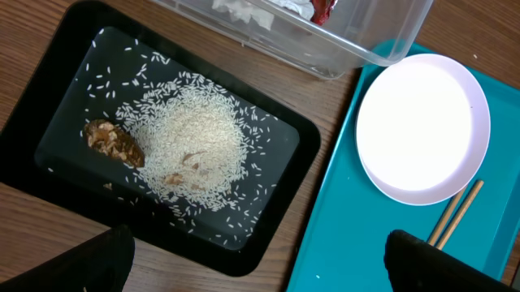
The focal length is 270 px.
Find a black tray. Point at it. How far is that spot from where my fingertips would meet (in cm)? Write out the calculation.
Where the fingertips would meet: at (258, 240), depth ≈ 9.5 cm
Black tray: at (42, 143), depth ≈ 26.9 cm
Ahead = object depth − fingertip depth = 26.9 − 9.5 = 17.4 cm
Right of the fingertips ≈ -22.4 cm
Down from the fingertips ≈ -3.7 cm
Straight-line distance = √(ahead² + right² + down²) = √(17.4² + (-22.4)² + (-3.7)²) = 28.6 cm
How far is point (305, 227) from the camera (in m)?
0.330
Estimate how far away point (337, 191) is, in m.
0.330
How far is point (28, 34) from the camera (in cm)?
25.9
